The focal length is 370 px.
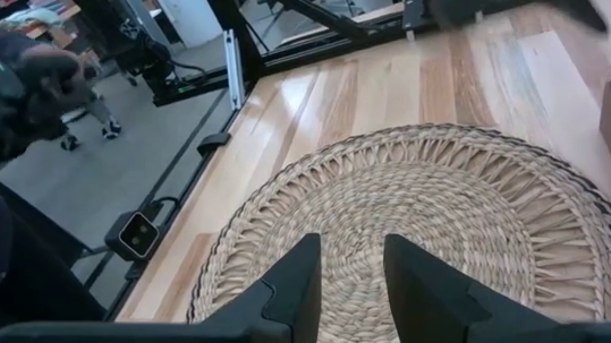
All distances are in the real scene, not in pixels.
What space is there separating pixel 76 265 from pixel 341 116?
2.125m

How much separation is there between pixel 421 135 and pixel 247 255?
0.770ft

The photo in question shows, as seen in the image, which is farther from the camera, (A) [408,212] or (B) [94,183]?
(B) [94,183]

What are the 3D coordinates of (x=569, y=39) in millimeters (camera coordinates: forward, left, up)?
(454, -332, 167)

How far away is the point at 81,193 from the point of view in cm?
277.3

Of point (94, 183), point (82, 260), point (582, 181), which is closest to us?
point (582, 181)

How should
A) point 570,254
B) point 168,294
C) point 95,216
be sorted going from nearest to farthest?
point 570,254 < point 168,294 < point 95,216

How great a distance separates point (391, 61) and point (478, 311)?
1.898ft

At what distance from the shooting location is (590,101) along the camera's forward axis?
1.194 ft

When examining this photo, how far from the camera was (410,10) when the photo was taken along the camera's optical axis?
2.118ft

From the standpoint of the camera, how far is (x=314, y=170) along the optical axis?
451mm

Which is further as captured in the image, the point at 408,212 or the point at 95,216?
the point at 95,216

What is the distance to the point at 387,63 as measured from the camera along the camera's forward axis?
594 millimetres

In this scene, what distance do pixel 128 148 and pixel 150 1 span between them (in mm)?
1739

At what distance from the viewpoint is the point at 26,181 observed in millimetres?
3417

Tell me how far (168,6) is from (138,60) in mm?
3556

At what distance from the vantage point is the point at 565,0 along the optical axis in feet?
0.826

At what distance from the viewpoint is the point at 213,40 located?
4032 millimetres

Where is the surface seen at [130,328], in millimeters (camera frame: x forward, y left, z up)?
(36, 17, -16)

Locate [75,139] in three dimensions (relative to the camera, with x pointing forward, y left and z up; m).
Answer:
(3.758, 2.301, 0.315)

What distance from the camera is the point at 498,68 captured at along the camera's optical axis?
18.39 inches

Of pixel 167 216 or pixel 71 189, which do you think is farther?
pixel 71 189

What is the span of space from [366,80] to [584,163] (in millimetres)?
332
